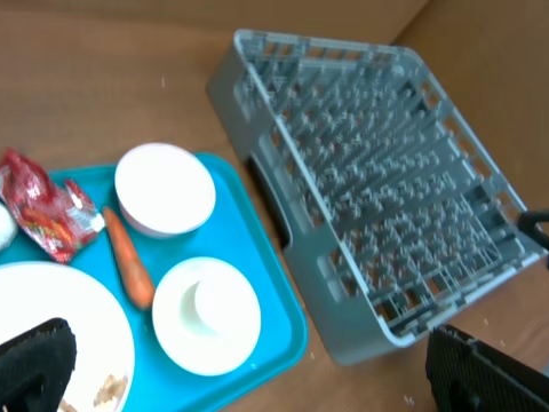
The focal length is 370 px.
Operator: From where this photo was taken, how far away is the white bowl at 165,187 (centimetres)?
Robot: roughly 46.8cm
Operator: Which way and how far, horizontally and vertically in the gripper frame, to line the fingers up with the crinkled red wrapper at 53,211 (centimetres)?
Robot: 21.2cm to the left / 10.6cm down
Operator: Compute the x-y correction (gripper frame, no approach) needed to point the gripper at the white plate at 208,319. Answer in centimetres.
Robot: 4.0cm to the left / 17.3cm down
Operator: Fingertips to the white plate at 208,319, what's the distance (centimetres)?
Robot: roughly 26.1cm
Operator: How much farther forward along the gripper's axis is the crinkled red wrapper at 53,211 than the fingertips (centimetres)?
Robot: roughly 28.2cm
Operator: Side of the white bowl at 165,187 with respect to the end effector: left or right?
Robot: left
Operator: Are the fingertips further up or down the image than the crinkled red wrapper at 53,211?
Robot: down
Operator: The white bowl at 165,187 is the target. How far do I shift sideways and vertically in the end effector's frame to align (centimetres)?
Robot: 10.9cm to the left / 11.1cm down
